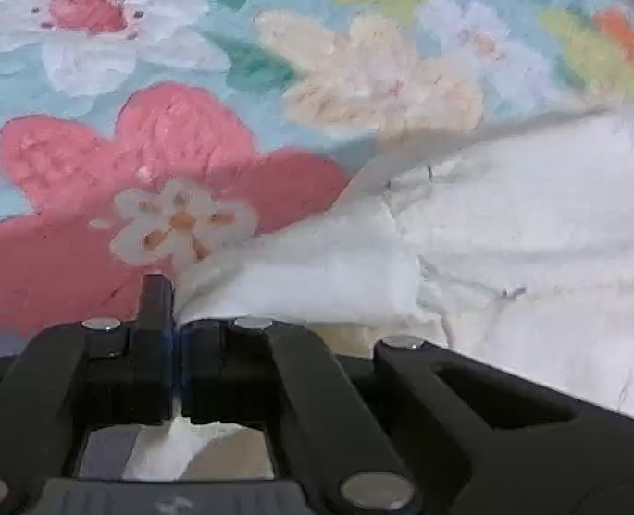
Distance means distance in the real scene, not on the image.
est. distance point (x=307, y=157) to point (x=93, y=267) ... 13 cm
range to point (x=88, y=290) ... 24 cm
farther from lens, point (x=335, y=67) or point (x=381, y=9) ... point (x=381, y=9)
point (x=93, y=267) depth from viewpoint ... 25 cm
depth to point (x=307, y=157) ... 34 cm
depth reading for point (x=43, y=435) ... 7 cm
